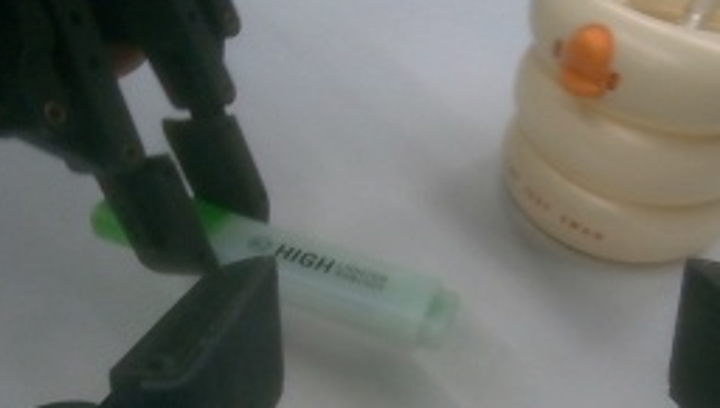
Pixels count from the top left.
Between the spot at <682, 398> and the spot at <147, 226>, which is nearer the lens? Tell me briefly.
The spot at <682, 398>, by the look of it.
Between the spot at <327, 111> and the spot at <187, 88>, which is nearer the lens? Tell me briefly.
The spot at <187, 88>, by the look of it.
Between the spot at <580, 215> and the spot at <299, 274>, which is nearer the lens? Tell me briefly.
The spot at <299, 274>, by the look of it.
